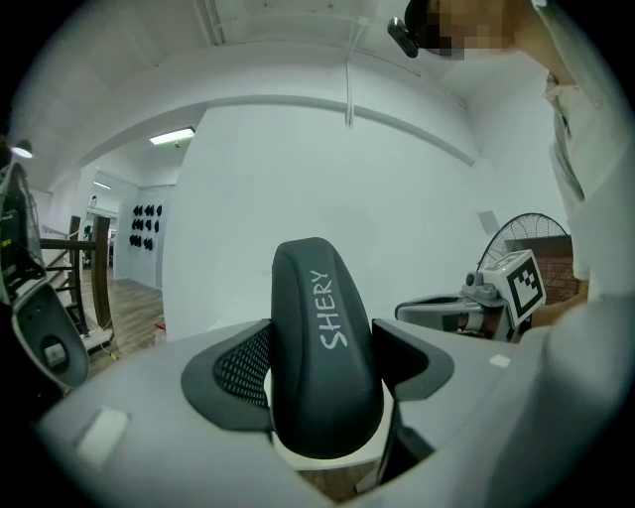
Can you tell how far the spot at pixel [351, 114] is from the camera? around 29.3 in
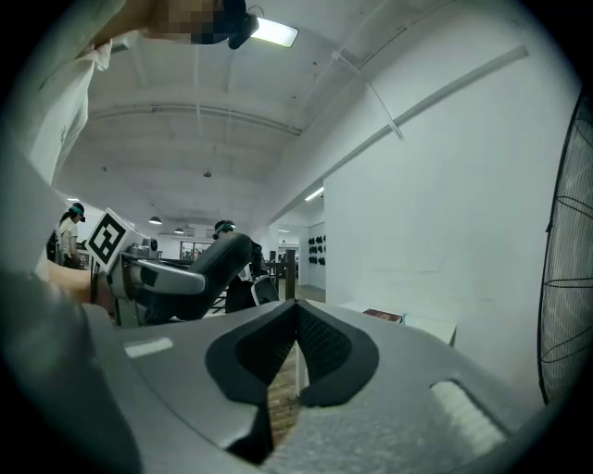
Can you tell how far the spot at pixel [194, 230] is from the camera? around 206.1 in
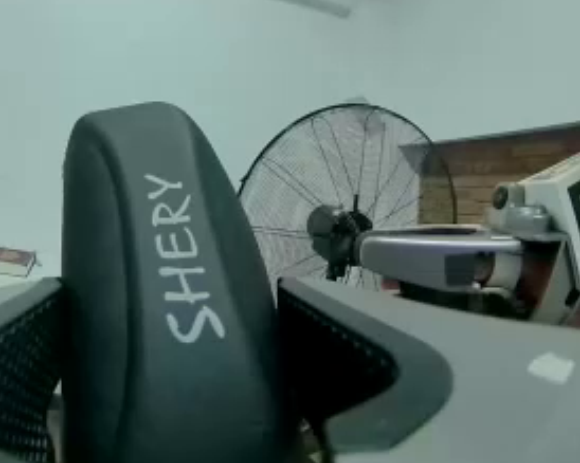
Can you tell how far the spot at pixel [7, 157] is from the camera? around 35.1 in
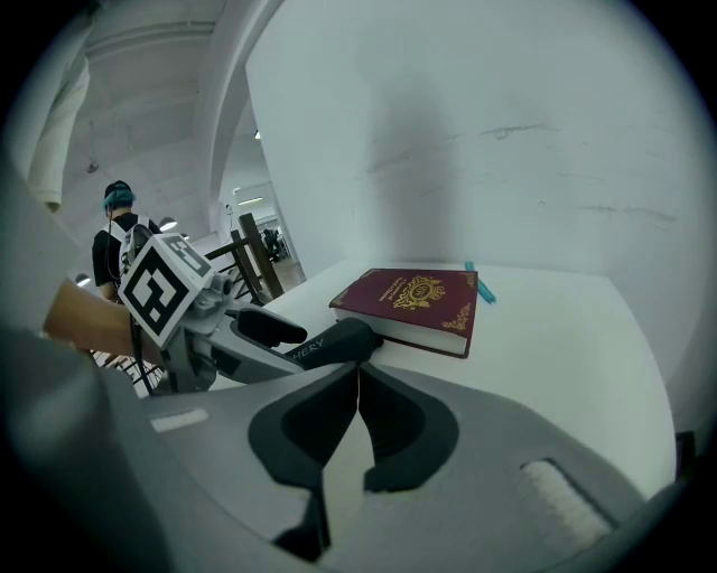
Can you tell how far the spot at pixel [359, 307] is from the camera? around 10.2 in
